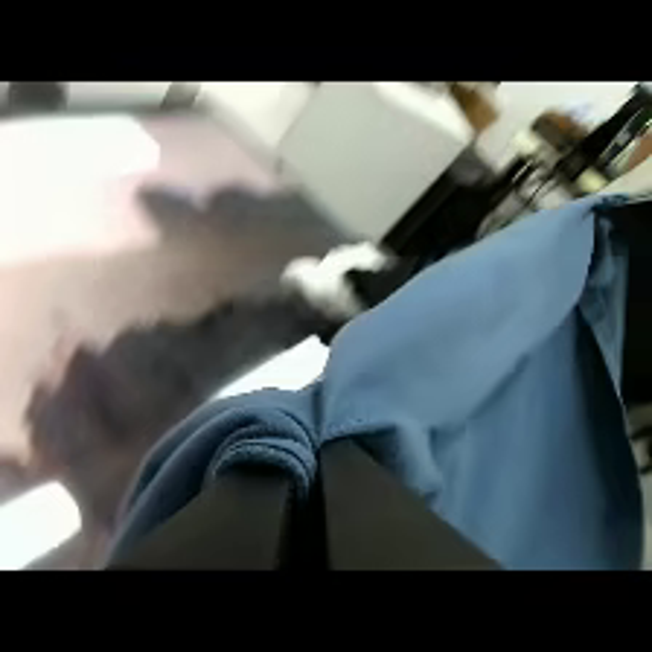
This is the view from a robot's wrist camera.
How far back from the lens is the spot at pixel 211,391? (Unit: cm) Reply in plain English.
The camera is separated from the spot at pixel 211,391 by 81.1 cm.
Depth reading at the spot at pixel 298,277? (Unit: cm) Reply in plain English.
The spot at pixel 298,277 sits 100.8 cm from the camera.
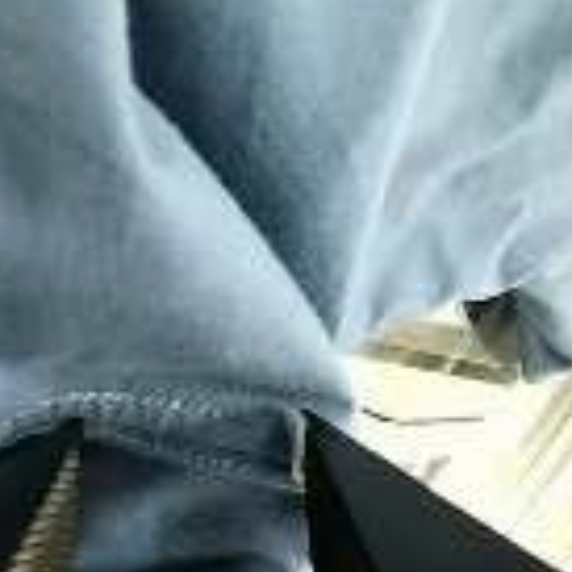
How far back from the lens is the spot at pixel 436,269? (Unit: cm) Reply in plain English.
The camera is separated from the spot at pixel 436,269 by 30.6 cm.
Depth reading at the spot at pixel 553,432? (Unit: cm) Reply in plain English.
The spot at pixel 553,432 sits 50.9 cm from the camera.
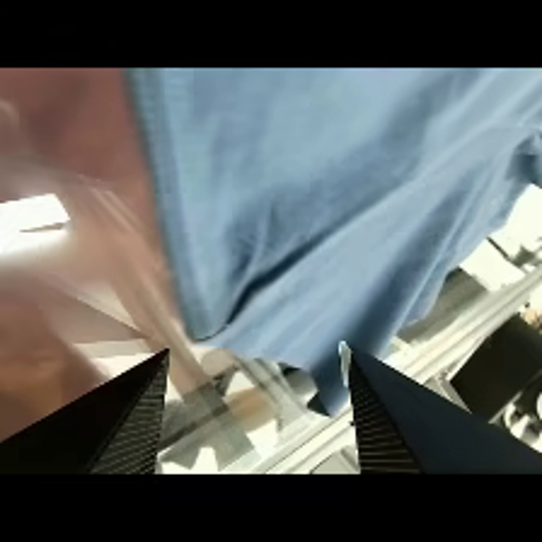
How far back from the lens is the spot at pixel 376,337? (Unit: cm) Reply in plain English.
The camera is separated from the spot at pixel 376,337 by 43.2 cm.
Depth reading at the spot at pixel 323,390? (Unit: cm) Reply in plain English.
The spot at pixel 323,390 sits 42.5 cm from the camera.
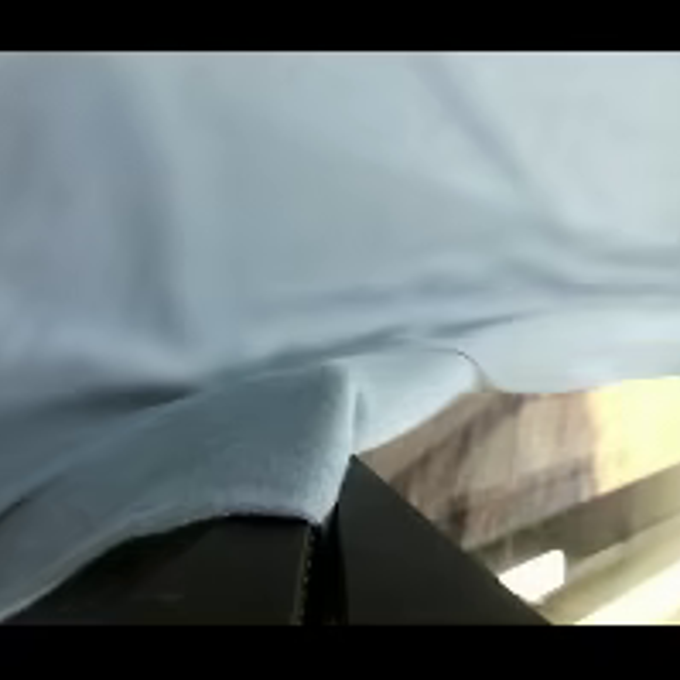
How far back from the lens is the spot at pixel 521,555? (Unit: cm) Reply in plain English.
The camera is separated from the spot at pixel 521,555 by 50.5 cm.
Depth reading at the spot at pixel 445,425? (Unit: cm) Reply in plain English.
The spot at pixel 445,425 sits 43.7 cm from the camera.
